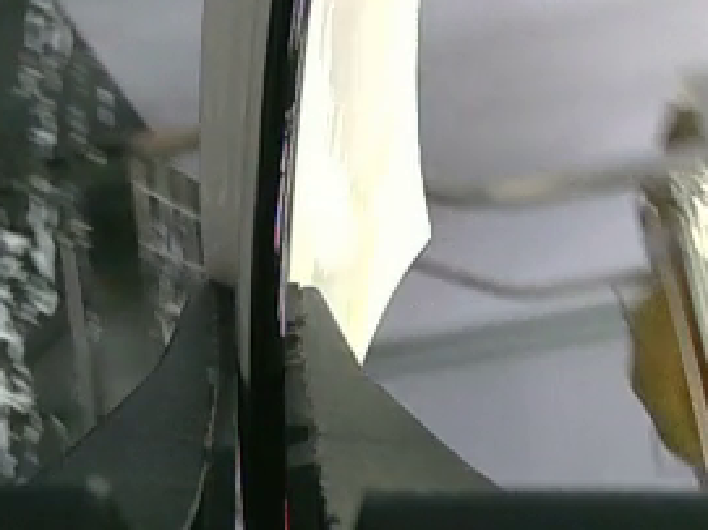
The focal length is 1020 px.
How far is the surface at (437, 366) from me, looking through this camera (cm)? 112.3
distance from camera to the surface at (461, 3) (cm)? 67.0
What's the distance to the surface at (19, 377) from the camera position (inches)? 20.0
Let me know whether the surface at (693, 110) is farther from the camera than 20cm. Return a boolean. true
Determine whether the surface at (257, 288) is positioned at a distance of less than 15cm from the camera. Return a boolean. true
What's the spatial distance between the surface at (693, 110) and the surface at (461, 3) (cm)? 25.6
